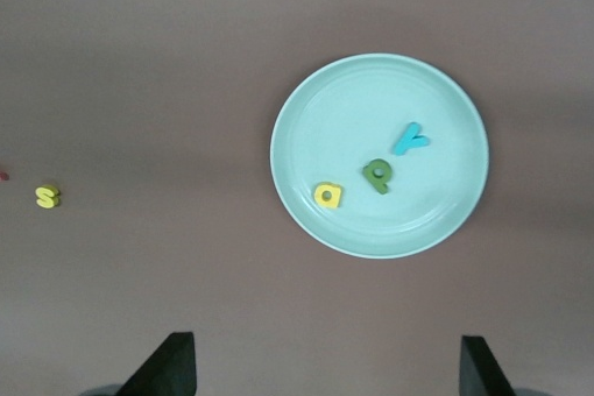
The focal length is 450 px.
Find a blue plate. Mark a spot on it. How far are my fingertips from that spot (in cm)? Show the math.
Where the fingertips would meet: pixel (331, 345), depth ≈ 16.4 cm
Blue plate: pixel (367, 108), depth ≈ 41.5 cm
Forward = object depth − fingertip depth = 41.5 − 16.4 = 25.1 cm
Right of the fingertips ≈ 1.6 cm
Down from the fingertips ≈ -12.6 cm
Total distance = √(forward² + right² + down²) = √(25.1² + 1.6² + (-12.6)²) = 28.1 cm
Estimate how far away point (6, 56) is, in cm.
43.5
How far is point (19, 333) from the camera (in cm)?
57.0
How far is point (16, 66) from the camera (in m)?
0.438
